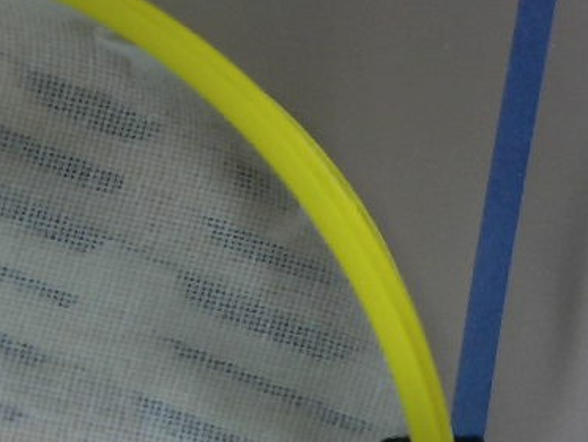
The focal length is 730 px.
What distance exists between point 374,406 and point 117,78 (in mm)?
90

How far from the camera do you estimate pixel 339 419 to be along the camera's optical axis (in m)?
0.16

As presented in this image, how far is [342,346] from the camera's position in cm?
16.1

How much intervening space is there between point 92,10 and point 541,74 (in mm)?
119

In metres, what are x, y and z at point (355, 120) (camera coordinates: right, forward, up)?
(0.016, 0.194, 0.027)

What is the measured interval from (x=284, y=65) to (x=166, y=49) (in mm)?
73

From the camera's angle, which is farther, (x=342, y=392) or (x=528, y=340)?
(x=528, y=340)

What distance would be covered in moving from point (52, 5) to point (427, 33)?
0.09m

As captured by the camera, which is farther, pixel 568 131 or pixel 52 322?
pixel 568 131

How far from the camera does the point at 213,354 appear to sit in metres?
0.17

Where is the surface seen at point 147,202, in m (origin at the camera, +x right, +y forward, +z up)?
(-0.032, 0.166, 0.004)

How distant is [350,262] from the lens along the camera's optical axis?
0.13m

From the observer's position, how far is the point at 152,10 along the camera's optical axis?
127mm

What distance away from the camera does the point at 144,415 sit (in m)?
0.17

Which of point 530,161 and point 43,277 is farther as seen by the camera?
point 530,161

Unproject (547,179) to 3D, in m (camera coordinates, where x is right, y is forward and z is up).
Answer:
(0.068, 0.191, 0.011)

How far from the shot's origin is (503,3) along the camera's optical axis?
0.626 feet

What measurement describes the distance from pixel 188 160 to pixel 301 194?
0.149 ft

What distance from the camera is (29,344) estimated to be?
170mm

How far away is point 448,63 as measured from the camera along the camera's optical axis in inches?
7.56

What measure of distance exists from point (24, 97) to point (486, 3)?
0.383ft
